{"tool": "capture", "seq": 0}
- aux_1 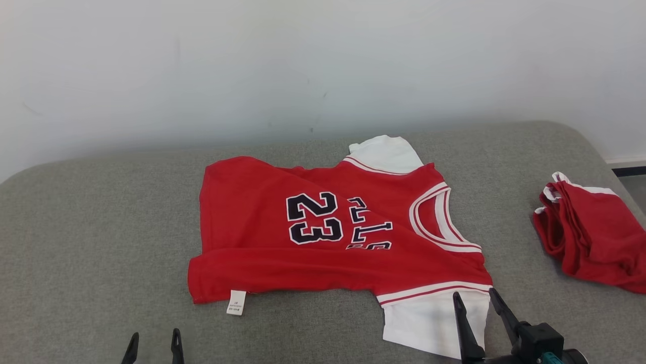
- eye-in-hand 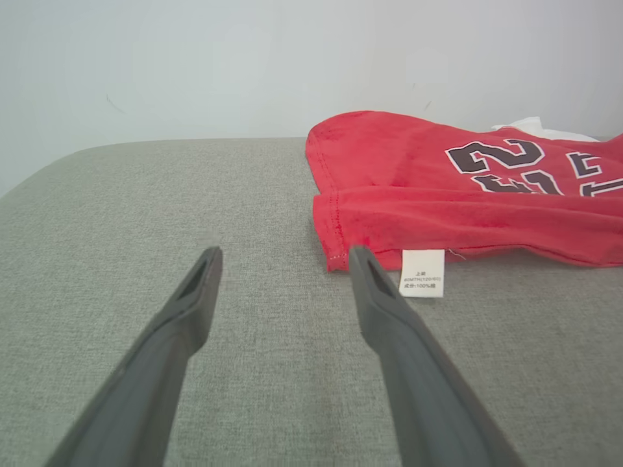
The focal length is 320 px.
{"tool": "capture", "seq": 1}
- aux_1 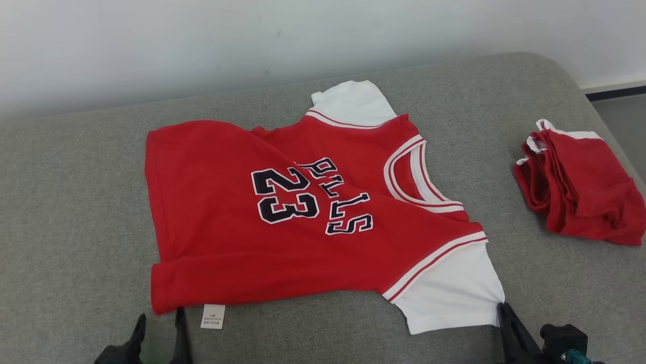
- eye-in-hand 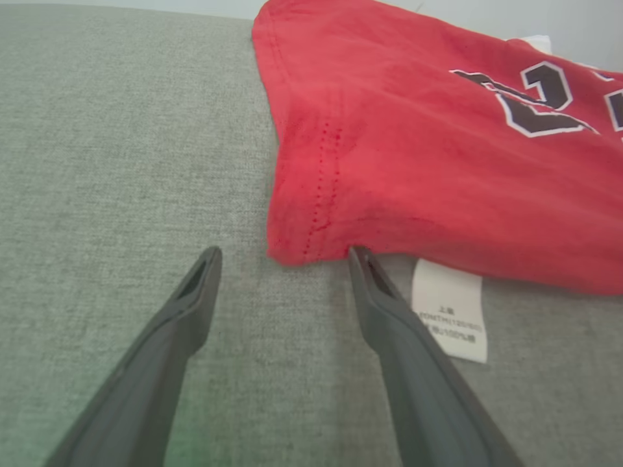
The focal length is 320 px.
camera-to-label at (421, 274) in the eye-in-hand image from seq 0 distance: 206 mm
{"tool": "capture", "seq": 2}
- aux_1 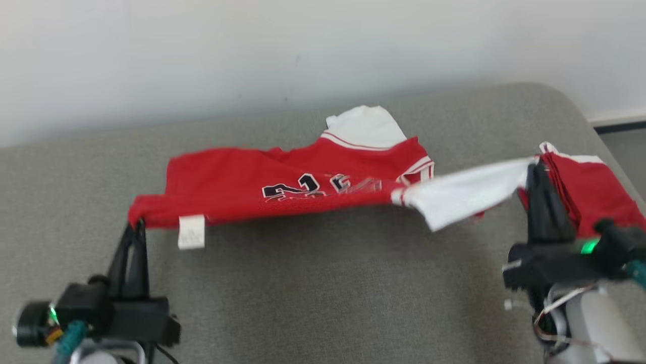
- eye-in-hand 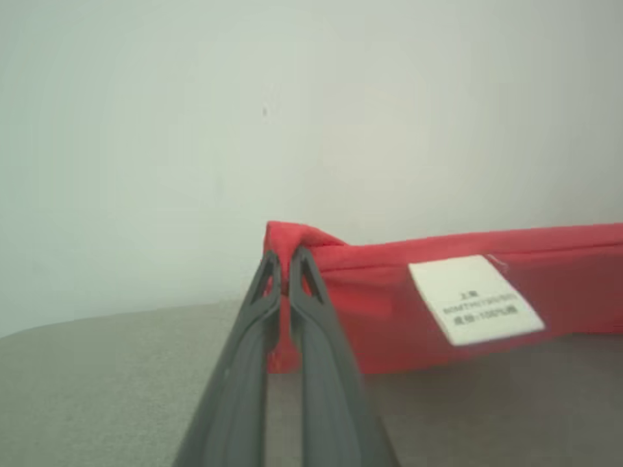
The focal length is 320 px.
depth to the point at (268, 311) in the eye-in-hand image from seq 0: 192 mm
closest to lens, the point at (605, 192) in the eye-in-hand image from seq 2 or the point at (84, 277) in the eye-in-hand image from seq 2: the point at (84, 277) in the eye-in-hand image from seq 2
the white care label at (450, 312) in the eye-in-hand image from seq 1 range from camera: 116 mm
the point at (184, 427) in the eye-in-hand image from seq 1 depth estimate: 80 mm
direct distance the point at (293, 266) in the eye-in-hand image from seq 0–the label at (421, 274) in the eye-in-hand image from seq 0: 84 mm
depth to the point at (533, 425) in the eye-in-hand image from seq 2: 224 mm
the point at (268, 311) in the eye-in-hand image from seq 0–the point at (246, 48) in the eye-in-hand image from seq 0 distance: 503 mm
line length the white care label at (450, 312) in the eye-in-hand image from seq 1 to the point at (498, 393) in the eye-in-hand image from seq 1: 29 mm
